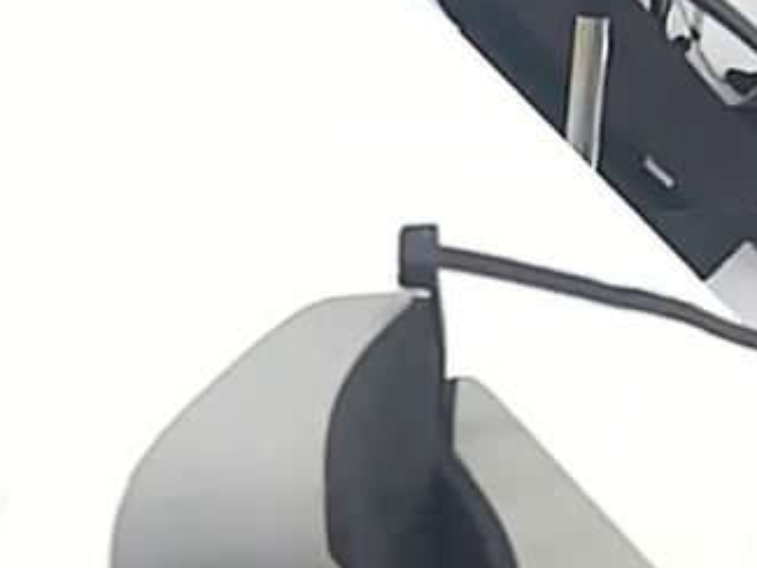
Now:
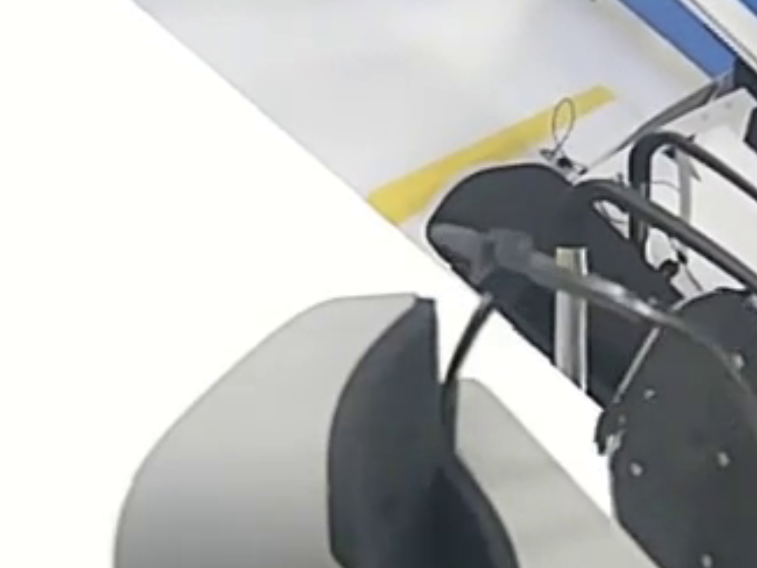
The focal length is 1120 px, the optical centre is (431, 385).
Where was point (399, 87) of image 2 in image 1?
out of view
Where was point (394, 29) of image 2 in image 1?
out of view
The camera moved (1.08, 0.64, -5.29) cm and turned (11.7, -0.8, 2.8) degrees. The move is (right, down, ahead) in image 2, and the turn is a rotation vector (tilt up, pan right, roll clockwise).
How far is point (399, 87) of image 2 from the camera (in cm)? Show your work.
Match in image 1: out of view, so can't triangulate
Estimated depth ≈ 343.4 cm
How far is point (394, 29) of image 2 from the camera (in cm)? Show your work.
Match in image 1: out of view, so can't triangulate
Estimated depth ≈ 383.1 cm
